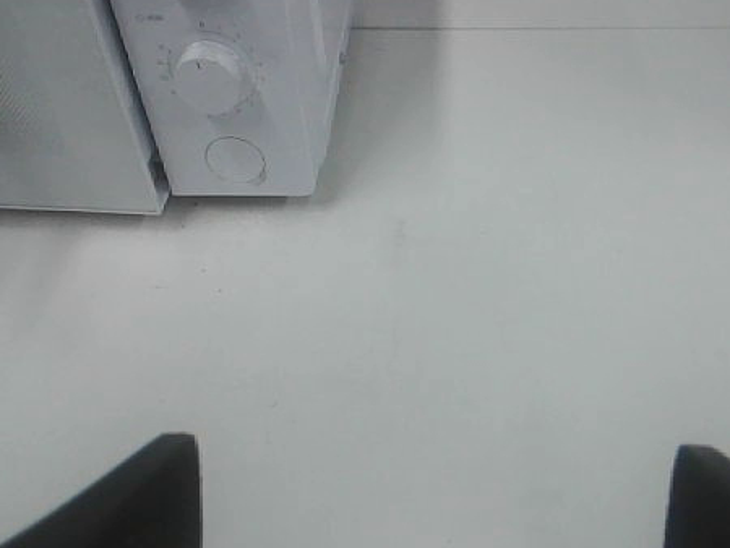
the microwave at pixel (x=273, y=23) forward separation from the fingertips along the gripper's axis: 35.2cm
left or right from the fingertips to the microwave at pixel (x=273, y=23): left
